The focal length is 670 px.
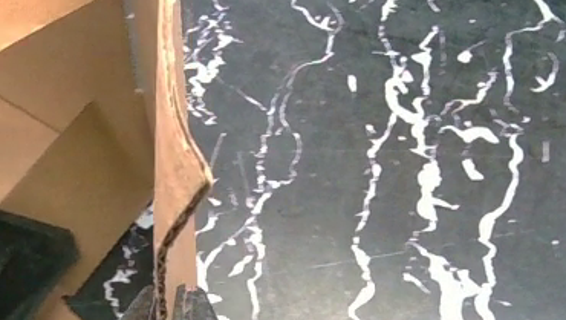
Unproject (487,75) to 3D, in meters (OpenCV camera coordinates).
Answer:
(0.097, -0.039, 0.338)

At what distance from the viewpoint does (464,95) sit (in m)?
0.330

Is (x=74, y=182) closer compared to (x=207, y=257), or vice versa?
(x=74, y=182)

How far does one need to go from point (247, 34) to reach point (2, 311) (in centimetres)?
19.5

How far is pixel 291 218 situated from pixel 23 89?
12.6 centimetres

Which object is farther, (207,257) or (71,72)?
(207,257)

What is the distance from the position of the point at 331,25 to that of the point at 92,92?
0.150m

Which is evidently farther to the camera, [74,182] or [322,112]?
[322,112]

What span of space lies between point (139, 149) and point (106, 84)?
1.31 inches

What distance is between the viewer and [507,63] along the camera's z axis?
0.343 metres

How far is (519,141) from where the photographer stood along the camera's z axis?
315mm

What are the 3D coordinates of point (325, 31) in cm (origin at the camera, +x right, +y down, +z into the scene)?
(2.0, -6.4, 34.8)

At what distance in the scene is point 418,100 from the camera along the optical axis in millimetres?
326

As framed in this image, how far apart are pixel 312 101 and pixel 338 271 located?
0.089 m

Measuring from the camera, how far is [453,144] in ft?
1.023

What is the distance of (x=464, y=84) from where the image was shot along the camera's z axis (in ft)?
1.093

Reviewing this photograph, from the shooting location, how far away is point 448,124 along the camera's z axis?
0.318 metres

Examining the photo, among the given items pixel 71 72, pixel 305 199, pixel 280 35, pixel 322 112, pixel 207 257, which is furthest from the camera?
pixel 280 35

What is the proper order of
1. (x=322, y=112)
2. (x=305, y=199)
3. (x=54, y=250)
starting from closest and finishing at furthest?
(x=54, y=250)
(x=305, y=199)
(x=322, y=112)

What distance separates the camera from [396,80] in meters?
0.332

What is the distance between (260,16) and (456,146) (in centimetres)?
11.9

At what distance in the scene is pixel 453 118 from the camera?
0.321 meters

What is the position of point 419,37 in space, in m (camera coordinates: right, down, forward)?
(0.067, -0.060, 0.349)
